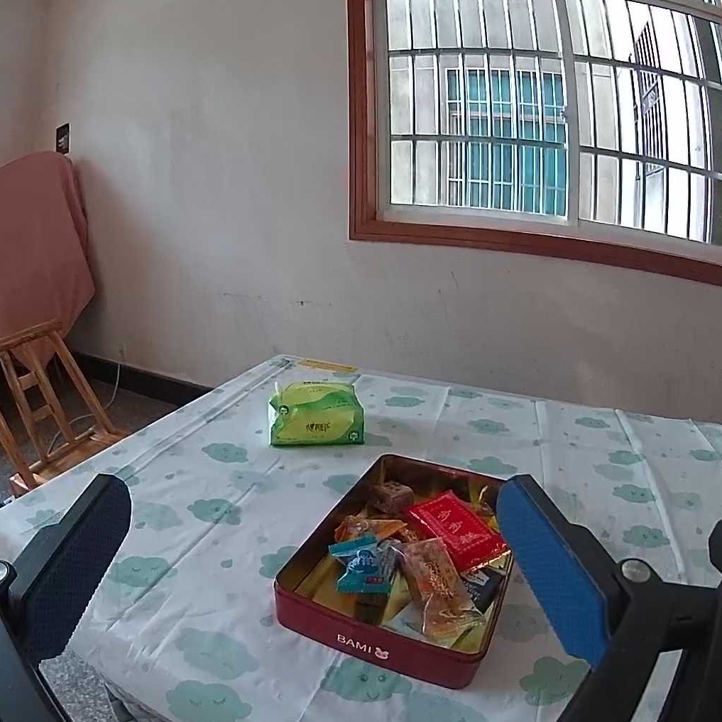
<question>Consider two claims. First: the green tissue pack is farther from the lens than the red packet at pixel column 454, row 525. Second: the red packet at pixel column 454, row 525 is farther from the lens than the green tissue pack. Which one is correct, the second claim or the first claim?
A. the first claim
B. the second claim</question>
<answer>A.</answer>
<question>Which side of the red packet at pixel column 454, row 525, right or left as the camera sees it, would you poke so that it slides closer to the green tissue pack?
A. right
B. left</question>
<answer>A.</answer>
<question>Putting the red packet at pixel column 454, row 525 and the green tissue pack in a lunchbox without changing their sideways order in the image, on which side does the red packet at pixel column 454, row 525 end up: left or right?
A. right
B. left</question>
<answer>A.</answer>
